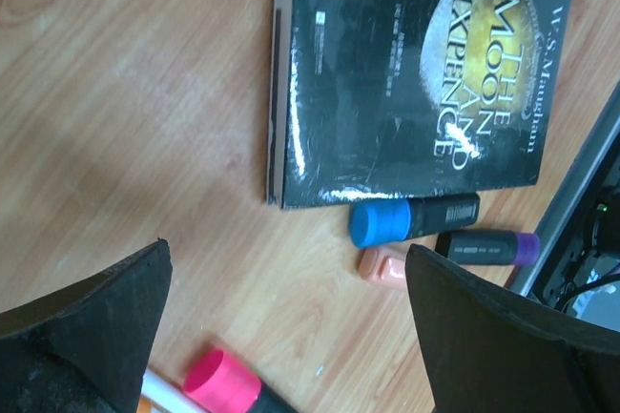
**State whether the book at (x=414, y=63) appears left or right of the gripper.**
right

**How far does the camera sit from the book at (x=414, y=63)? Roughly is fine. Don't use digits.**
eight inches

